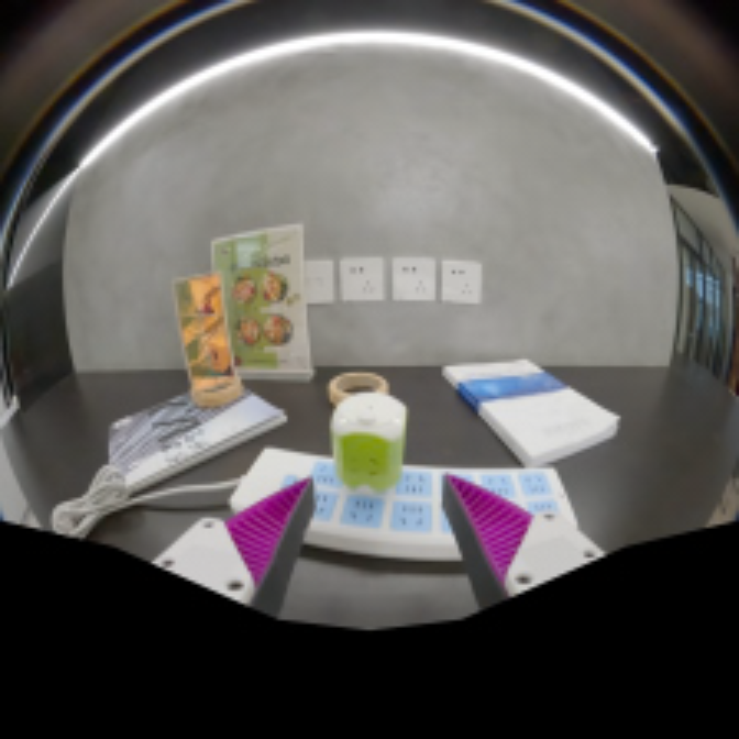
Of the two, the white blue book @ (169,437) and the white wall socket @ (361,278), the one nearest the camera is the white blue book.
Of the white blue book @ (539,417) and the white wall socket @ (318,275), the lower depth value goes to the white blue book.
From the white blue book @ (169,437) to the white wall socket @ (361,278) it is 459 millimetres.
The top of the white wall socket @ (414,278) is 228 millimetres above the table.
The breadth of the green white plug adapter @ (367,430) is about 50 millimetres.
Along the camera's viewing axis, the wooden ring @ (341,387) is 517 millimetres out.
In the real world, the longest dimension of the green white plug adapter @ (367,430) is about 74 millimetres.
